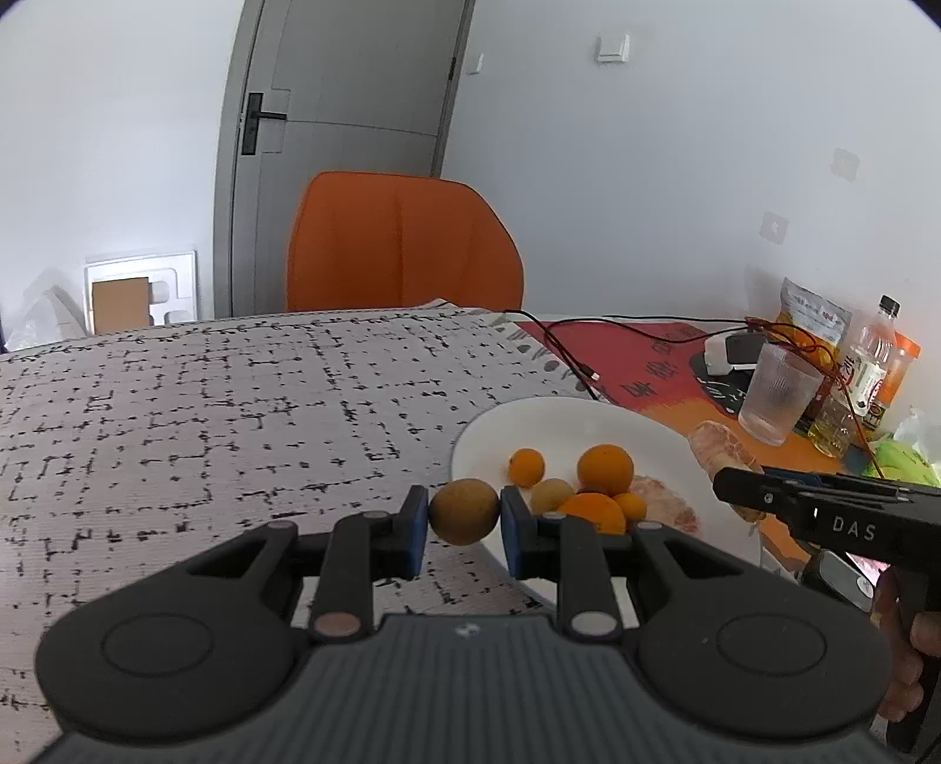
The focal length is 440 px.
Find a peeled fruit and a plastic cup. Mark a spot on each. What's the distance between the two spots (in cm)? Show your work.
Peeled fruit: pixel (465, 508), depth ≈ 13.2 cm
Plastic cup: pixel (786, 383), depth ≈ 39.4 cm
Difference across the image ≈ 36.0 cm
Depth difference = 39.4 - 13.2 = 26.2 cm
Straight-line distance = √(difference across the image² + depth difference²) = √(36.0² + 26.2²) = 44.5 cm
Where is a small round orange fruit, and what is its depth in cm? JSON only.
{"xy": [606, 468], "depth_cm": 27.1}
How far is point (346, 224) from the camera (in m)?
0.68
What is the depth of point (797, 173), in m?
0.55
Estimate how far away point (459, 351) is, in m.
0.45
